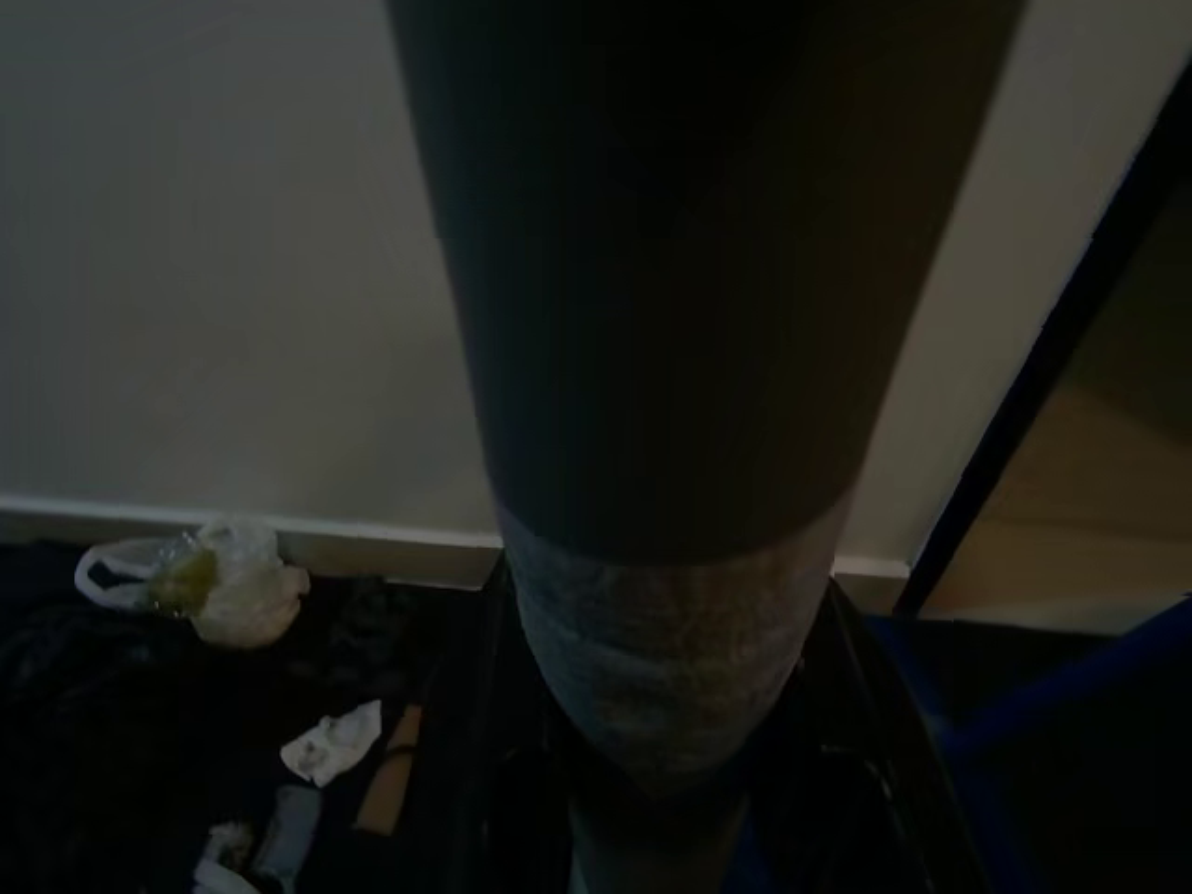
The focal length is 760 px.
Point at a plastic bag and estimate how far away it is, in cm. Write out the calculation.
Position in the image: (220, 576)
Edge pixels: (117, 542), (298, 605)
Size in the image = √((298 − 117)² + (605 − 542)²) = 192 px
True size ≈ 21.1 cm
Depth = focal length × true size ÷ size in the image = 760 × 21.1 ÷ 192 = 83.5 cm
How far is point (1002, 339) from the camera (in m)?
0.60
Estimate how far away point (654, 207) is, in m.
0.04
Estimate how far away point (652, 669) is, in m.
0.06
